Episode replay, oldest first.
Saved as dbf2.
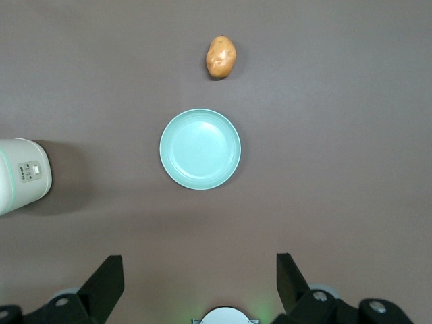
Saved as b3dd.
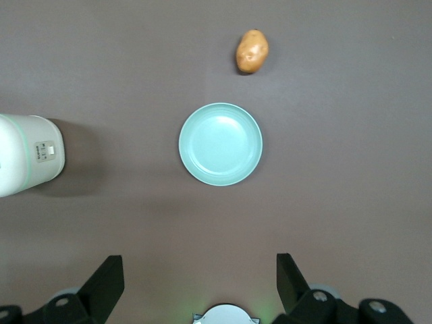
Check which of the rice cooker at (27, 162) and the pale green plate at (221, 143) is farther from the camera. the pale green plate
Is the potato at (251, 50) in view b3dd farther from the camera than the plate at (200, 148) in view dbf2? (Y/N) N
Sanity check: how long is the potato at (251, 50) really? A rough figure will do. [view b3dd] 9 centimetres
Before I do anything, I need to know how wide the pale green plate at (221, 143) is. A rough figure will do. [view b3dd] 20 centimetres
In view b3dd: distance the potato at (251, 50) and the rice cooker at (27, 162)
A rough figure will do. 51 centimetres
